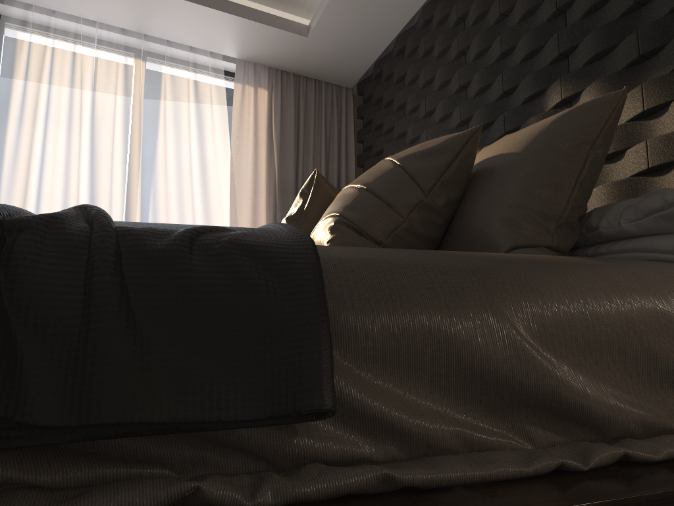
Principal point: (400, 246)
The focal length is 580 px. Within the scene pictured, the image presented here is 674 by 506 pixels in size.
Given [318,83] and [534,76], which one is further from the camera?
[318,83]

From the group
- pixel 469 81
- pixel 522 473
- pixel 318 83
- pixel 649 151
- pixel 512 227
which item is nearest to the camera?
pixel 522 473

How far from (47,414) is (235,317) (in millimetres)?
201

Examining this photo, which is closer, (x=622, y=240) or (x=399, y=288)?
(x=399, y=288)

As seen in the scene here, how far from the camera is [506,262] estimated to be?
951 mm

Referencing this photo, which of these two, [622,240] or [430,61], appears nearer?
[622,240]

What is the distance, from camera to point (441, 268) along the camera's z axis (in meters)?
0.86

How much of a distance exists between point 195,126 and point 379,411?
3.80 m

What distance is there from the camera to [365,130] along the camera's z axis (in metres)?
4.50

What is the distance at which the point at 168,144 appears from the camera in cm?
395

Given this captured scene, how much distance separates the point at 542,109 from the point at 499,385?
1926 millimetres

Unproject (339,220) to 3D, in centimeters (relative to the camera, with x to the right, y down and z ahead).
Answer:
(-16, -7, 151)

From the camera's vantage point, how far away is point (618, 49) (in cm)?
210

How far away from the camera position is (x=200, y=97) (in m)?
4.08

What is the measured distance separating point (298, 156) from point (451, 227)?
300 cm

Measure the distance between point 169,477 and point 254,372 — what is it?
0.13 metres

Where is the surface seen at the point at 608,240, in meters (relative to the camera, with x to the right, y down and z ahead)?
(0.54, -0.02, 1.50)

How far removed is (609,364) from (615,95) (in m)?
0.86

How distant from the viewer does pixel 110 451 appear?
2.04 ft

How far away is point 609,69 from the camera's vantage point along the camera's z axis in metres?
2.16

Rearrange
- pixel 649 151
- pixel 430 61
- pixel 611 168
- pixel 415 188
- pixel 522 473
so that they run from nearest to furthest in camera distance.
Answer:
pixel 522 473 → pixel 415 188 → pixel 649 151 → pixel 611 168 → pixel 430 61

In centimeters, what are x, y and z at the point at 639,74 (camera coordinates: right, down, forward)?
(83, -60, 202)

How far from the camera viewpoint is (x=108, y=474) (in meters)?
0.60
